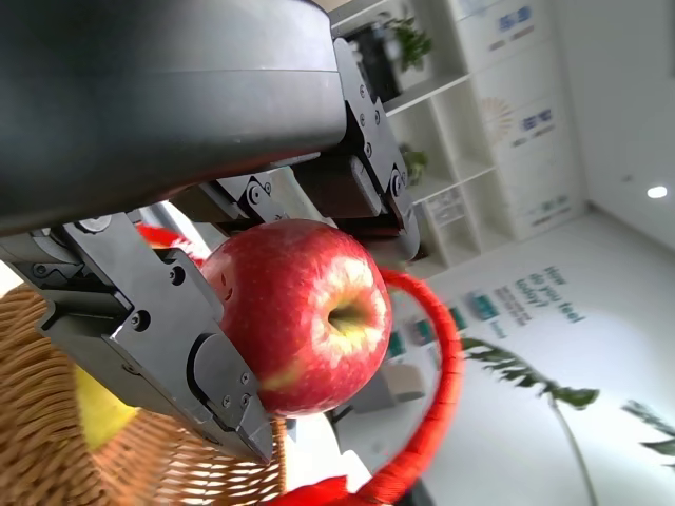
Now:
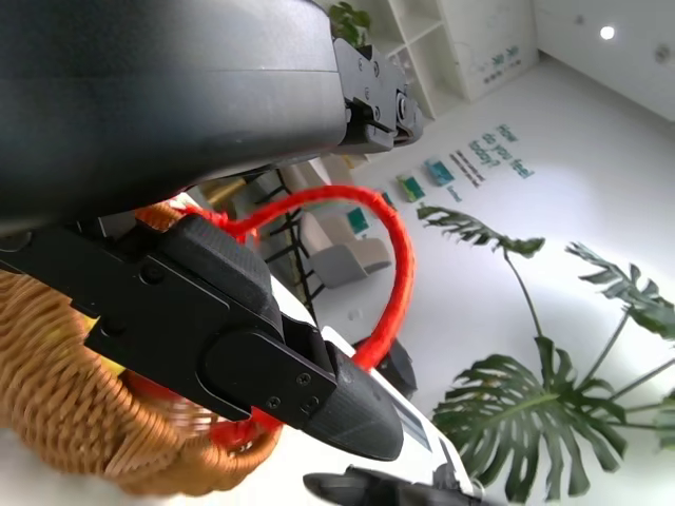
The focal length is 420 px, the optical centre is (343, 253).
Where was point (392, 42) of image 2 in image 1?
[446, 181]
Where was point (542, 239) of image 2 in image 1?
[596, 391]
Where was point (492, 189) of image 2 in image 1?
[538, 329]
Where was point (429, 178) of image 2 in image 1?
[473, 311]
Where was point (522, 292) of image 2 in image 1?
[571, 450]
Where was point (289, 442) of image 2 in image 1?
out of view
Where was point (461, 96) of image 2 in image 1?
[509, 235]
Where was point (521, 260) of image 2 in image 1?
[571, 412]
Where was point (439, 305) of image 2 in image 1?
[475, 450]
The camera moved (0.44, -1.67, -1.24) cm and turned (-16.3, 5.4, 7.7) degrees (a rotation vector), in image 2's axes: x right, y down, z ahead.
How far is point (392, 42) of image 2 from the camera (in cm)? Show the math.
In image 1: (446, 181)
Lens distortion: small
With the camera's turn undone = (446, 181) rotated by (16.3, -5.4, -7.7) degrees = (393, 39)
Shift in y = 39 − 42 = -3 px, too small to triangulate
Estimated depth ≈ 358.5 cm
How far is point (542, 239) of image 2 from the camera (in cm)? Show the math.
In image 1: (596, 391)
Lens distortion: small
With the camera's turn undone = (596, 391) rotated by (16.3, -5.4, -7.7) degrees = (543, 234)
Shift in y = 234 − 239 = -5 px, too small to triangulate
Estimated depth ≈ 193.4 cm
